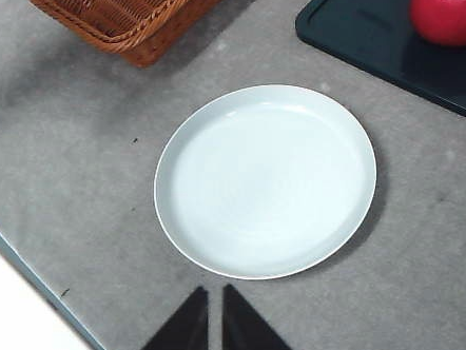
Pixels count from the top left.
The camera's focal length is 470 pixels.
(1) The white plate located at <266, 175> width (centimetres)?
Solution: 18.3 centimetres
